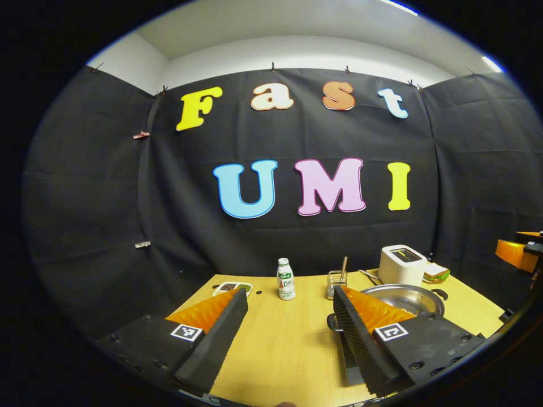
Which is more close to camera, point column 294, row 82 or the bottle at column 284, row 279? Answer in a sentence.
Of the two, point column 294, row 82 and the bottle at column 284, row 279, the one nearest the camera is the bottle at column 284, row 279.
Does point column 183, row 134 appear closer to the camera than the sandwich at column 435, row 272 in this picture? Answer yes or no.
no
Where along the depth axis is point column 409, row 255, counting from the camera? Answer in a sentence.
Measured from the camera, point column 409, row 255 is 0.518 meters away.
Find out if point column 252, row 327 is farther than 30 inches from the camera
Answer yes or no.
no
